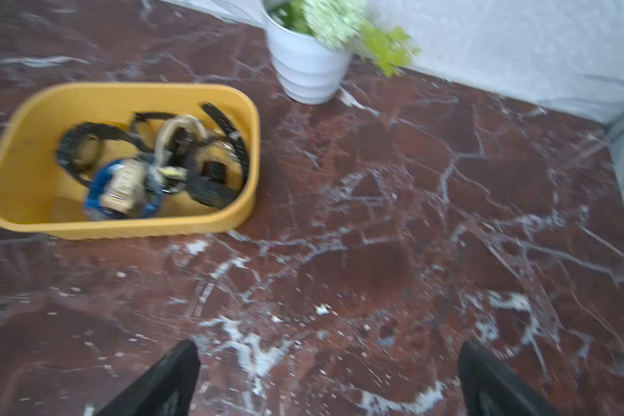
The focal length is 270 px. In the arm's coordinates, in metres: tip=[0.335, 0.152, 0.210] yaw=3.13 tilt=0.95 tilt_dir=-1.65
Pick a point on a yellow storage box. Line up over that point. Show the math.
Yellow storage box: at (30, 198)
Spot straight below the gripper: (309, 350)
Gap right in the picture ≈ -0.296 m
Gap up in the picture ≈ 0.128 m
Picture right, in the arm's axes = (cos(yaw), sin(yaw)) = (cos(3.13), sin(3.13)) = (-1.000, 0.012)
Picture up, in the arm's axes = (-sin(yaw), cos(yaw)) = (-0.012, -1.000)
Move = gap right × picture right + gap up × picture up = -0.296 × (-1.000, 0.012) + 0.128 × (-0.012, -1.000) = (0.294, -0.132) m
Target = tip + move = (0.335, 0.152) + (0.294, -0.132) = (0.629, 0.020) m
Length of the move = √(0.294² + (-0.132)²) = 0.322 m
Lined up before the move (within 0.02 m)? 0.322 ≥ 0.02, so no
